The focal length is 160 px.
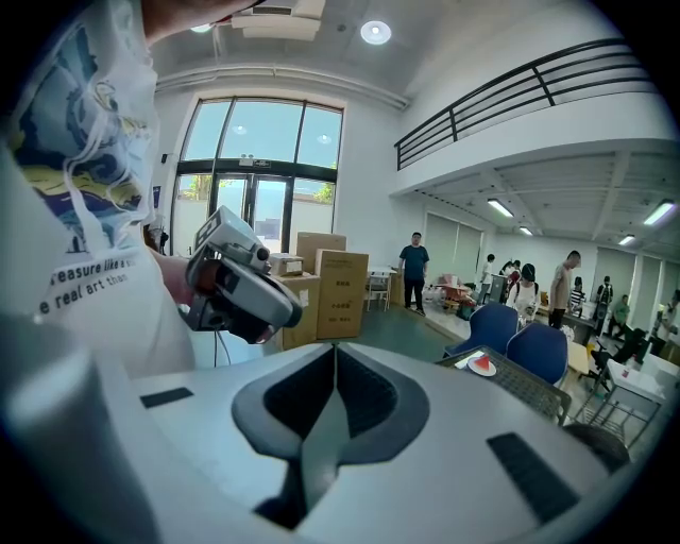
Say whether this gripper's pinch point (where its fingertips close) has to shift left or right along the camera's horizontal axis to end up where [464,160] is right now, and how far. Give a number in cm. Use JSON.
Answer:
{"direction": "right", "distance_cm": 166.4}

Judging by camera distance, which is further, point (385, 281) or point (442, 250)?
point (442, 250)

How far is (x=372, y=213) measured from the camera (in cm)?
344.5

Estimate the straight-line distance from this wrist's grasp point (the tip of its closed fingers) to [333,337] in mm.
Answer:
1983

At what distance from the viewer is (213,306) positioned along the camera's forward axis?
163mm

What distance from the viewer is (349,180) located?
125.56 inches

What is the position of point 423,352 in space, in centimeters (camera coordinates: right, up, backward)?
(106.2, -108.7, -177.6)

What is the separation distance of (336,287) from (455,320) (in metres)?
3.028

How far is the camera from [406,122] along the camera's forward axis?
290.7cm

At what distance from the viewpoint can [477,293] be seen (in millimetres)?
3904

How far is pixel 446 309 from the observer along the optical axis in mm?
3649

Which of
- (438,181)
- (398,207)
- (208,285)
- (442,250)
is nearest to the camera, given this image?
(208,285)

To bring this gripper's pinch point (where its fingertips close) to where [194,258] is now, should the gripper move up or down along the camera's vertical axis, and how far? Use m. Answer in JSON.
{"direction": "up", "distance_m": 0.063}

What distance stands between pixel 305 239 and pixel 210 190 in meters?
2.473

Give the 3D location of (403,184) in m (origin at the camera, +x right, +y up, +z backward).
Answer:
(1.290, 1.694, -2.954)

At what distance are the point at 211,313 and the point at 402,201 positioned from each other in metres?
4.125

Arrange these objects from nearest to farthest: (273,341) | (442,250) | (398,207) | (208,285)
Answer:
(208,285)
(273,341)
(398,207)
(442,250)

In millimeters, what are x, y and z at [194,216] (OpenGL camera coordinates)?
(-3063, 1075, -2624)

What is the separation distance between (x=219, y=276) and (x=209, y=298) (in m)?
0.034

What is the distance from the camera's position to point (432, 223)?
400.3 cm

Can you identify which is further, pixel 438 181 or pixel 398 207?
pixel 398 207

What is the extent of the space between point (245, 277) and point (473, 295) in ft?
18.337

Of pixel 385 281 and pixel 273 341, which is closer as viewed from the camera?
pixel 273 341

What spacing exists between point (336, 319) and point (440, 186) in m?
3.415

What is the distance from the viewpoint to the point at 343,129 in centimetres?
291.9

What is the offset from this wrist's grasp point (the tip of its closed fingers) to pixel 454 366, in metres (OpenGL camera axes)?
(0.569, -0.436, -0.513)

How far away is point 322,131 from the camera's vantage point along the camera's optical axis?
117.37 inches
